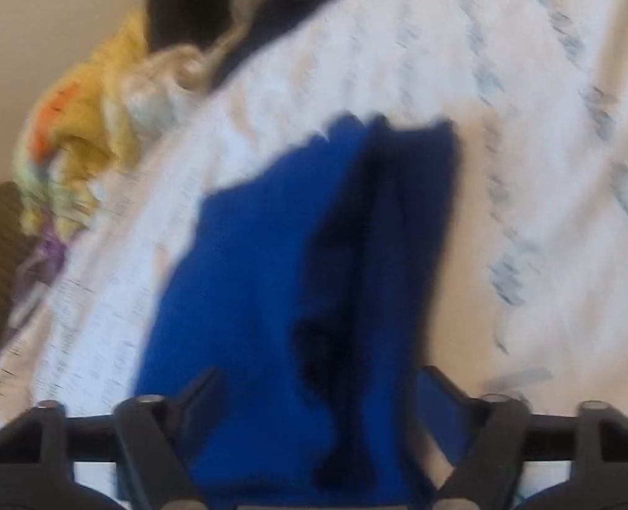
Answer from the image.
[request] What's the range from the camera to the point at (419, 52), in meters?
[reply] 0.366 m.
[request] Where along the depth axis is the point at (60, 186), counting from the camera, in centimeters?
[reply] 95.6 cm.
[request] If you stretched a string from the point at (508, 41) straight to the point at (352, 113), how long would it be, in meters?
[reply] 0.148 m.
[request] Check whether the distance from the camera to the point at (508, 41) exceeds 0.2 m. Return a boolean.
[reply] True
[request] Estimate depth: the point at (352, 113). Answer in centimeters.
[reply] 38.5 cm.
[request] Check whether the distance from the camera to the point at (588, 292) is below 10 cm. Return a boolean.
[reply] False
